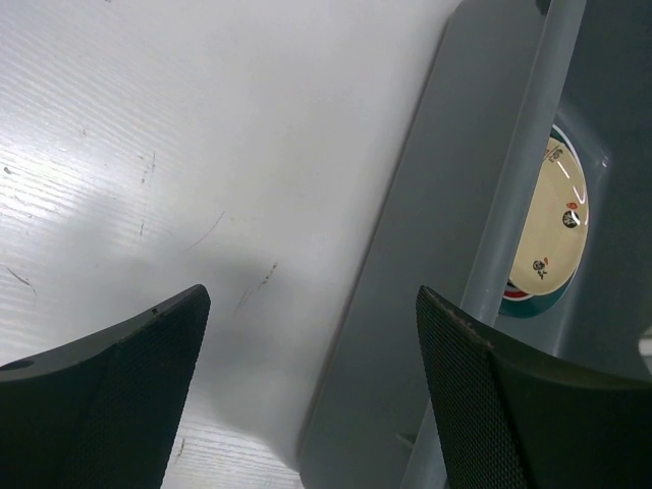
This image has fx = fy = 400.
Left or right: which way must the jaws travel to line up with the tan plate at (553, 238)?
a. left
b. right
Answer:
b.
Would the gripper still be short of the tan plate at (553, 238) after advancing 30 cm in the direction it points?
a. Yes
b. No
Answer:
b.
